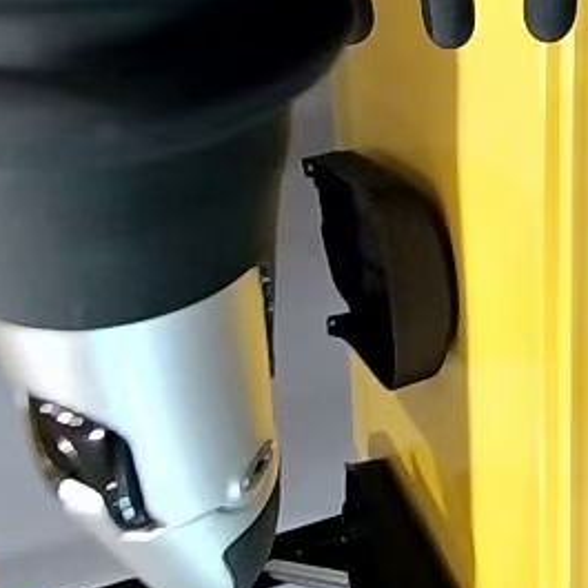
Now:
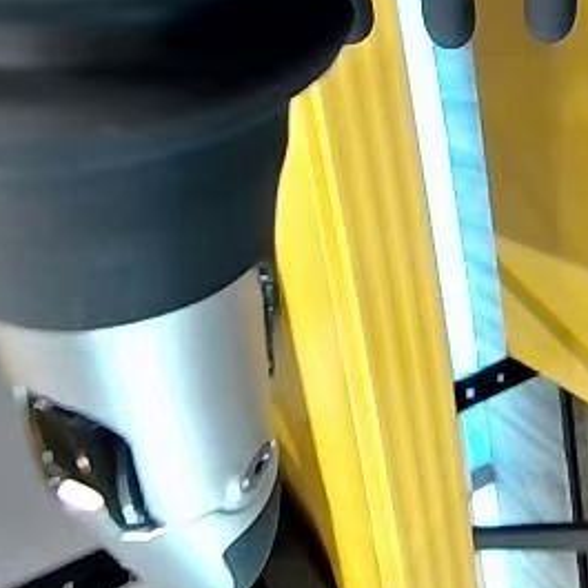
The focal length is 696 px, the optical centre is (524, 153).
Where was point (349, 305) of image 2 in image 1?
[560, 358]
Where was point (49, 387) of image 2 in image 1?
on the gripper
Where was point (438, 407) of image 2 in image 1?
out of view
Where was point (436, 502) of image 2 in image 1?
out of view
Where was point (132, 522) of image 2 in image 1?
on the gripper
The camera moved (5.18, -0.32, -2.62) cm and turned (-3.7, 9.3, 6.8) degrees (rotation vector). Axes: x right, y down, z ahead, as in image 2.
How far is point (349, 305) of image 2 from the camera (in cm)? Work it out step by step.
Match in image 1: (560, 358)
Lens distortion: small
With the camera's turn undone = (560, 358) rotated by (3.7, -9.3, -6.8) degrees = (468, 311)
Shift in x = 468 - 349 = 119 px
Pixels from centre = 468 - 524 = -56 px
Depth = (focal length * move right - pixels from centre * move ahead) / shift = (696 * 5.18 - (-56) * (-2.62)) / 119 = (3605.28 - 146.72) / 119 = 3458.56 / 119 = 29.1 cm
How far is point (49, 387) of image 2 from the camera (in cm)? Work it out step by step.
Match in image 1: it moves with the camera, so can't triangulate
Estimated depth ≈ 6.5 cm
